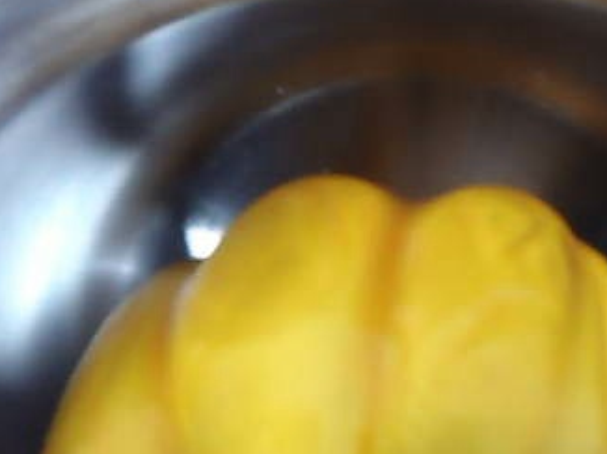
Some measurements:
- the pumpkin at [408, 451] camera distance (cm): 7
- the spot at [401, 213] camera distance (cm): 9
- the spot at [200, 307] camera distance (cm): 9
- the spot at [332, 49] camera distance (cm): 14
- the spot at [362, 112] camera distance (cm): 16
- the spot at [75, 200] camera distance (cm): 15
